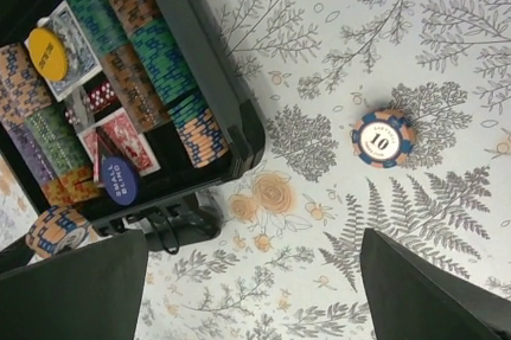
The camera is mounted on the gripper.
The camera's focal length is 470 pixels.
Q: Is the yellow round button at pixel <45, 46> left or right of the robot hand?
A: The yellow round button at pixel <45, 46>? left.
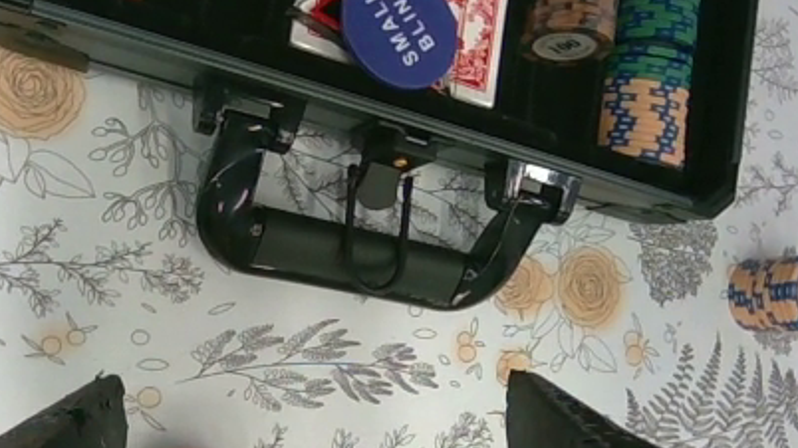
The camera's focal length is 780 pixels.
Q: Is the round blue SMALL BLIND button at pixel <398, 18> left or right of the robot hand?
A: The round blue SMALL BLIND button at pixel <398, 18>? right.
